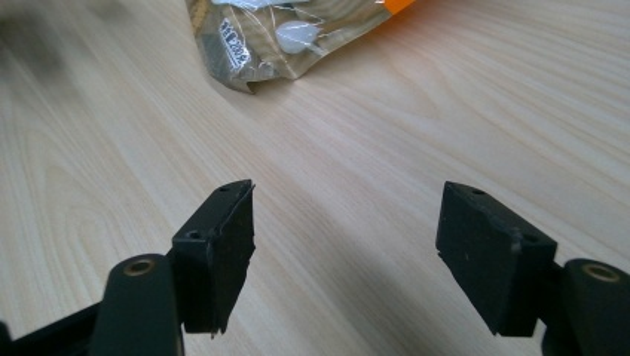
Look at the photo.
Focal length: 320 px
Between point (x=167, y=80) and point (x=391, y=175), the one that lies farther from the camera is point (x=167, y=80).
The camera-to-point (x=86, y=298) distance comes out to 148 mm.
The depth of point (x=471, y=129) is 151 mm.
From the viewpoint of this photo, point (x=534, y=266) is 66 mm away.
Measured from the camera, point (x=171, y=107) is 195 mm away.
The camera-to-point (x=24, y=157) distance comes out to 200 mm.
